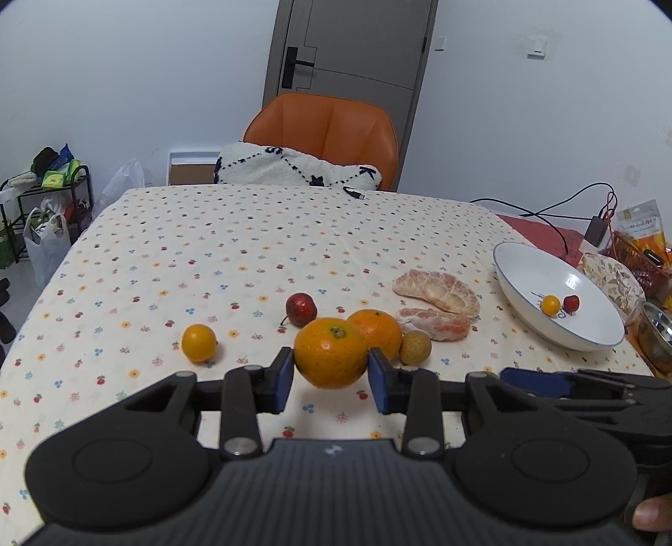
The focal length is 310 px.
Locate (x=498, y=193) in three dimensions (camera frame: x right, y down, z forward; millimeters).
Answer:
(697, -367, 1147)

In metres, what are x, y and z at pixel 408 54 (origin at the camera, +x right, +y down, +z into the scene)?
(0.440, -1.321, 1.438)

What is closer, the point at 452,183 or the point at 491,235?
the point at 491,235

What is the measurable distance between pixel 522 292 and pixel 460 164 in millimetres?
1229

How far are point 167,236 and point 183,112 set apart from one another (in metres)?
1.444

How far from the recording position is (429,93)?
1.509m

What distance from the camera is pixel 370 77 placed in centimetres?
148.7

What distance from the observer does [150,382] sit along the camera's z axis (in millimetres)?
173

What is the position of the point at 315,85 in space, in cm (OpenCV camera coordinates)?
(-9.2, -105.4, 144.7)

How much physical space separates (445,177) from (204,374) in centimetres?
156.5

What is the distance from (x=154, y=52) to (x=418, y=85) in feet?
4.949

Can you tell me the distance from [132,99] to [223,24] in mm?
611

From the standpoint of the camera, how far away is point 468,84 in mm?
1195

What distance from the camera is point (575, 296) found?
312 mm

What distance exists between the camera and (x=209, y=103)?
1.358 metres

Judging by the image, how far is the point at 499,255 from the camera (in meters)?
0.349

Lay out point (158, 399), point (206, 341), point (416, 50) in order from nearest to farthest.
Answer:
point (158, 399) → point (206, 341) → point (416, 50)

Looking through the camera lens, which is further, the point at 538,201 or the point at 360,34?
the point at 360,34

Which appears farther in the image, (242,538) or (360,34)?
(360,34)

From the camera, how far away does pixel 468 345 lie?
25.7 centimetres

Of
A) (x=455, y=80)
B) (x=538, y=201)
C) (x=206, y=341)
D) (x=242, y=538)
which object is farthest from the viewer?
(x=455, y=80)

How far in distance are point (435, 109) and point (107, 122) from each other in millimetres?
1813

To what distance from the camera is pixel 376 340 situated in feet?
0.682
